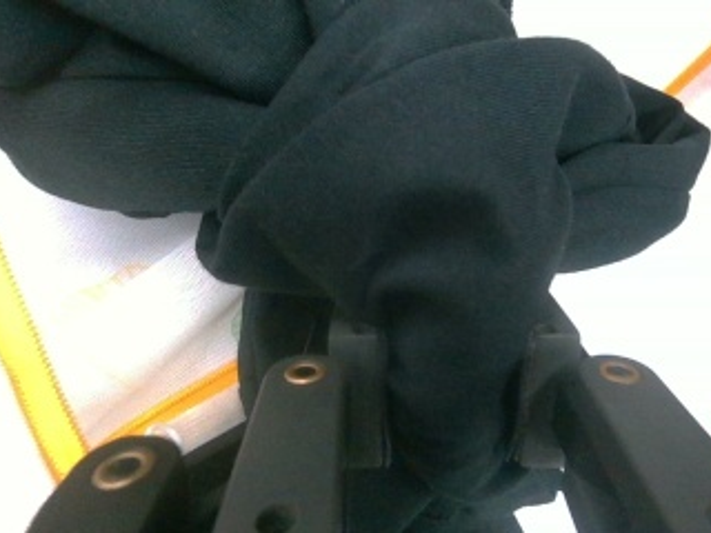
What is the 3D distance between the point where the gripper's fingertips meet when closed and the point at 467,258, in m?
0.042

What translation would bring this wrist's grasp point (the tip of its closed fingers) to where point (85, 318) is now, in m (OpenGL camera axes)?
(-0.091, -0.007, -0.024)

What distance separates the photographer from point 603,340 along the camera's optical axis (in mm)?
192

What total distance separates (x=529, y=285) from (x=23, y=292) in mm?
130

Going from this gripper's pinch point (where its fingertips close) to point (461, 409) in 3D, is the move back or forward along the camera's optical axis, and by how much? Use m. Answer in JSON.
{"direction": "back", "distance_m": 0.035}

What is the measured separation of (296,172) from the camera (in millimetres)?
72

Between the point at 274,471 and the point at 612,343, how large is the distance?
181 mm

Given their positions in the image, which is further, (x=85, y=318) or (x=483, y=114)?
(x=85, y=318)

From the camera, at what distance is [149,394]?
0.138 meters

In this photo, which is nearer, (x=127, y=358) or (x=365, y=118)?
(x=365, y=118)

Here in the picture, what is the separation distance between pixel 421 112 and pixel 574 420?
4.9cm

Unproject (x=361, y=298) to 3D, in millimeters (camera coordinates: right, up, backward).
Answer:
(1, -5, -78)

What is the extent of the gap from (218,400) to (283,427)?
0.293 feet

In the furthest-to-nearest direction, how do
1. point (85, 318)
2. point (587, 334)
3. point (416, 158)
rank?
point (587, 334)
point (85, 318)
point (416, 158)

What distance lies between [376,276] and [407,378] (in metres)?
0.017

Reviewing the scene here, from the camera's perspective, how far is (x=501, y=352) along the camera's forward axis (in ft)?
0.246

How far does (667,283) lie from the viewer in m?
0.208

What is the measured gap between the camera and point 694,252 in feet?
0.708

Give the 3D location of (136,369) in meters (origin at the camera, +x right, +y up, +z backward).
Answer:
(-0.061, -0.029, -0.138)

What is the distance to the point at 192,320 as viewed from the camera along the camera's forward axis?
0.475 ft

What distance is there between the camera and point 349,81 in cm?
7.2

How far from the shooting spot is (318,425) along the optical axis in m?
0.062

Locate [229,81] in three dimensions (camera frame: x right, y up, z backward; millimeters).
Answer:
(-19, 29, -77)

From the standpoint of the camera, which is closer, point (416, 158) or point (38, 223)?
point (416, 158)

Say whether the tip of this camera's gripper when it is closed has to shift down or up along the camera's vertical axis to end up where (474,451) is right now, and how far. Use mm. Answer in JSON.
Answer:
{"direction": "down", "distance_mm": 24}

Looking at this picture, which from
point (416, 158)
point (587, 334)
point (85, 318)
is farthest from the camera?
point (587, 334)

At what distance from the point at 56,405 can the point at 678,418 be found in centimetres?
14.0
